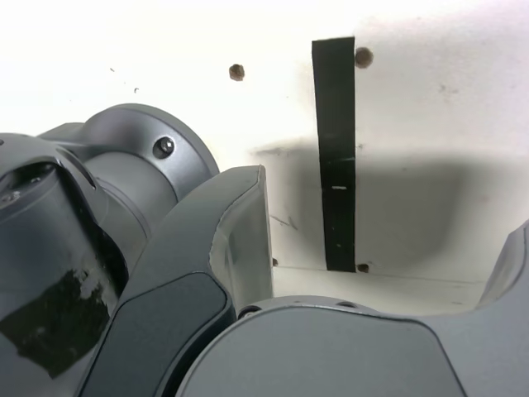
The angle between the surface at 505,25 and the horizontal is 0 deg.
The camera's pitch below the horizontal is 54 deg.
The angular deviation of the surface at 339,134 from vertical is 90 deg.
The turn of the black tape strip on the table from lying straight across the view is 82 deg.
